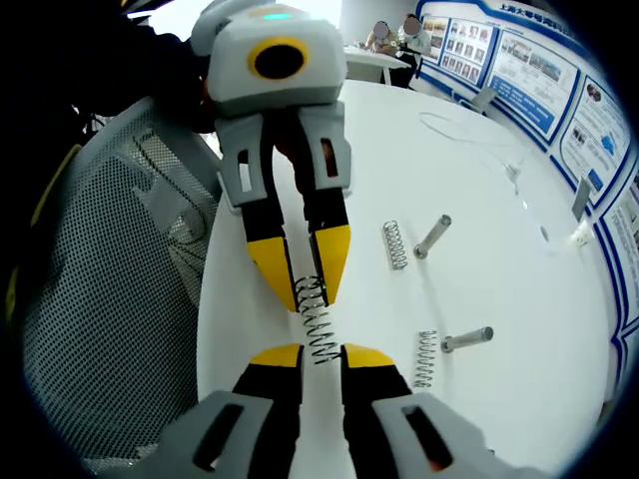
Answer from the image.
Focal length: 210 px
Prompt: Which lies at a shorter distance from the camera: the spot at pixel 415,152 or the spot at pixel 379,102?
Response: the spot at pixel 415,152

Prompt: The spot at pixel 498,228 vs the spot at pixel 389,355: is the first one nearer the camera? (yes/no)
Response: no

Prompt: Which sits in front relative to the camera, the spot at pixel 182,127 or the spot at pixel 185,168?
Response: the spot at pixel 182,127

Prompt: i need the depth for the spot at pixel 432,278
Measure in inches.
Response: 7.7 inches

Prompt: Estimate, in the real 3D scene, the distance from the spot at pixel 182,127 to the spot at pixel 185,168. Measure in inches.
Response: 2.2 inches

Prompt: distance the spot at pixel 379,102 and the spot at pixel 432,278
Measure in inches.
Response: 19.6 inches

